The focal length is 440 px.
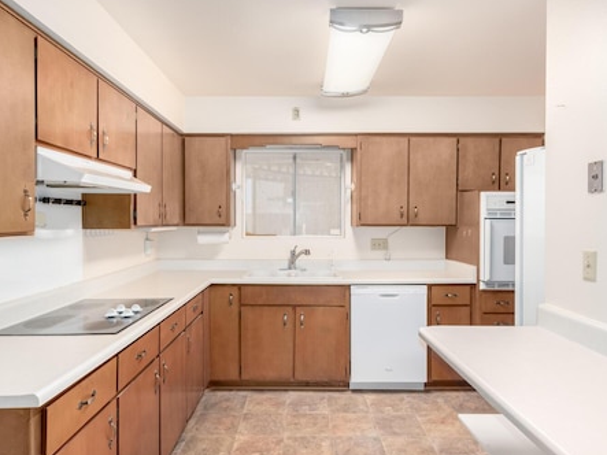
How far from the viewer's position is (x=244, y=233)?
4.28 m

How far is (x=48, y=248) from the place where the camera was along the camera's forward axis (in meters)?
2.41

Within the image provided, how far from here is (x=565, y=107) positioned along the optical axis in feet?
6.17

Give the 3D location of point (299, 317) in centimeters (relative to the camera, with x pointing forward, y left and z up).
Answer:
(370, 4, -75)

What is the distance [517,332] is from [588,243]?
45 cm

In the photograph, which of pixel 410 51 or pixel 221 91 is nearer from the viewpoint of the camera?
pixel 410 51

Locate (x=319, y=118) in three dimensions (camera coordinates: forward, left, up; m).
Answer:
(4.04, -0.15, 0.98)

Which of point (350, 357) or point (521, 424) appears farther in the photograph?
point (350, 357)

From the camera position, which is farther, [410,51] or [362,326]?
[362,326]

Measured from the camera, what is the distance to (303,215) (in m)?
4.31

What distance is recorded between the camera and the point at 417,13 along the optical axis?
243 cm

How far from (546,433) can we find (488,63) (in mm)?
2911

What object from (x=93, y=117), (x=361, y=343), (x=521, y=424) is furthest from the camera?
(x=361, y=343)

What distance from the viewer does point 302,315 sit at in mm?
3697

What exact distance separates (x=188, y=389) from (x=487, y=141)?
3.22m

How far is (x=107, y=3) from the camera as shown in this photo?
2.30 m

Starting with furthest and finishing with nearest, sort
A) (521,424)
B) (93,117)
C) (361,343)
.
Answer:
(361,343)
(93,117)
(521,424)

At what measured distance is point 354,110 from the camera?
406cm

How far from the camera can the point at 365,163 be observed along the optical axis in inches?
156

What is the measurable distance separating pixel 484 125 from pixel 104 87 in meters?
3.19

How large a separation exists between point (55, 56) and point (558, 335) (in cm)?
241

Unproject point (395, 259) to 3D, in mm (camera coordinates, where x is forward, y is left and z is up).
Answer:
(4254, -874, -310)

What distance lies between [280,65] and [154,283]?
189 centimetres
